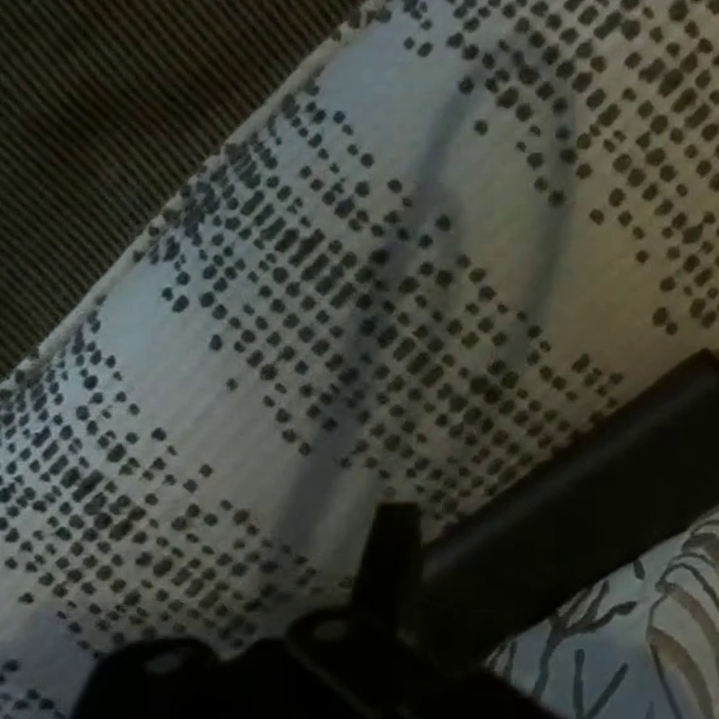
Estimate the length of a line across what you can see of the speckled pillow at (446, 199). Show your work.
True size ≈ 16.6 cm
Edge pixels: (355, 15), (565, 439)
Size in the image = sqrt((565 - 355)^2 + (439 - 15)^2) = 473 px
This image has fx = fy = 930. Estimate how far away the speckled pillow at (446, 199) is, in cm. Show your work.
Distance from the camera = focal length * true size / size in the image = 930 * 16.6 / 473 = 32.6 cm
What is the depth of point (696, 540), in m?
0.325
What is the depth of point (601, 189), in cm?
30.1
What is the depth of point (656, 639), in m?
0.309
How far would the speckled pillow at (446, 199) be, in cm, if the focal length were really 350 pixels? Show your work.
Distance from the camera = focal length * true size / size in the image = 350 * 16.6 / 473 = 12.3 cm
